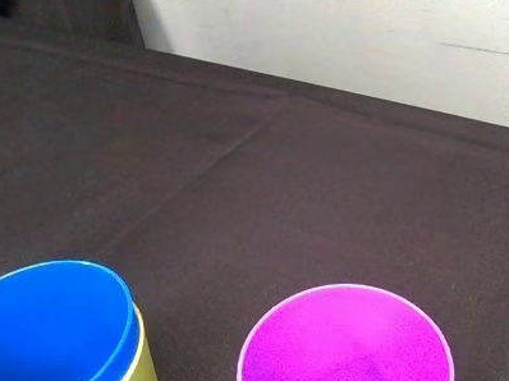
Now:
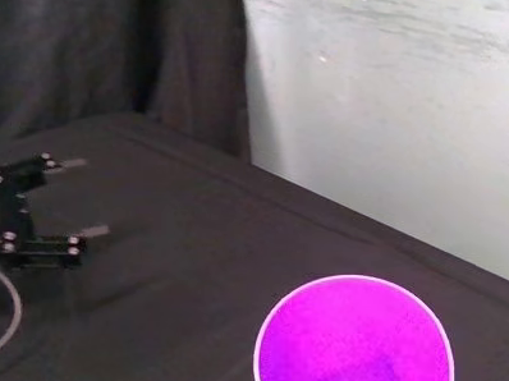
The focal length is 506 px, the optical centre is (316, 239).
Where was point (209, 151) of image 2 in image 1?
[84, 40]
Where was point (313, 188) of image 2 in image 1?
hidden
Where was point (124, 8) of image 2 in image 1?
out of view
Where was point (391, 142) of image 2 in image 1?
[300, 15]
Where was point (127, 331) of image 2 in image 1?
out of view
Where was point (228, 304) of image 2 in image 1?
[107, 181]
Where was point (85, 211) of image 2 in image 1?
out of view
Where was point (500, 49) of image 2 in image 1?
out of view
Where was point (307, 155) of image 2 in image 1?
[213, 52]
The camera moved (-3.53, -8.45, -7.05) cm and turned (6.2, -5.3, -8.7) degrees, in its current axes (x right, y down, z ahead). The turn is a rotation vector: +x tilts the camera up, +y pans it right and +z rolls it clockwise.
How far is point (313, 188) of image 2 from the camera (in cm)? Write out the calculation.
Match in image 1: hidden, so can't triangulate
Estimated depth ≈ 104.6 cm
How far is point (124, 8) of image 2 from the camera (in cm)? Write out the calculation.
Match in image 1: out of view, so can't triangulate
Estimated depth ≈ 79.2 cm
